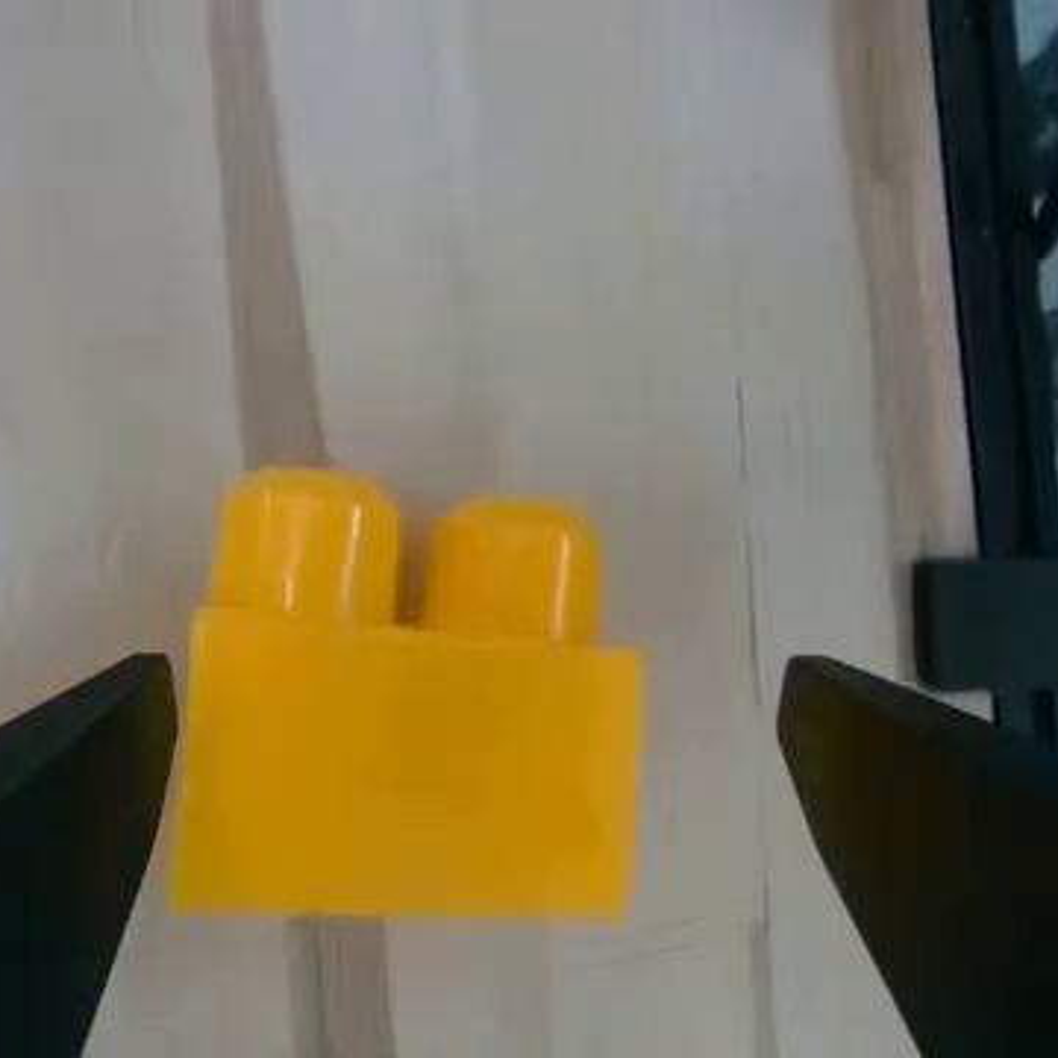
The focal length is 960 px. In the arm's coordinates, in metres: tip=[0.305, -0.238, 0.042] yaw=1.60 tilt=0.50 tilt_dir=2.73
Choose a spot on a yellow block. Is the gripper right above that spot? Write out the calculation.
Yellow block: pixel (407, 715)
Spot straight below the gripper: (458, 696)
Offset right in the image ≈ -0.007 m
Offset up in the image ≈ -0.003 m
Image right, in the arm's axes = (cos(yaw), sin(yaw)) = (cos(1.60), sin(1.60)) = (-0.029, 1.000)
Image up, in the arm's axes = (-sin(yaw), cos(yaw)) = (-1.000, -0.029)
Move = offset right * image right + offset up * image up = -0.007 * (-0.029, 1.000) + (-0.003) * (-1.000, -0.029) = (0.003, -0.007) m
Target = tip + move = (0.305, -0.238) + (0.003, -0.007) = (0.308, -0.245) m
Distance to move = sqrt(0.003^2 + (-0.007)^2) = 0.008 m
Lined up (within 0.02 m)? 0.008 < 0.02, so yes
